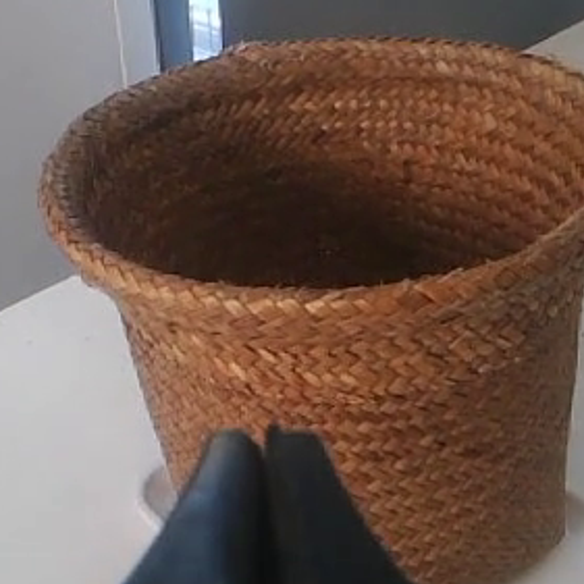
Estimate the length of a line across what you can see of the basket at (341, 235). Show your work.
Physical size ≈ 22.0 cm
Edges: (56, 240), (576, 352)
Size in pixels = √((576 - 56)² + (352 - 240)²) = 532 px
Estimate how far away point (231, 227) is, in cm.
56.4
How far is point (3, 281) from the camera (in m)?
1.264
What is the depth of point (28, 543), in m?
0.596
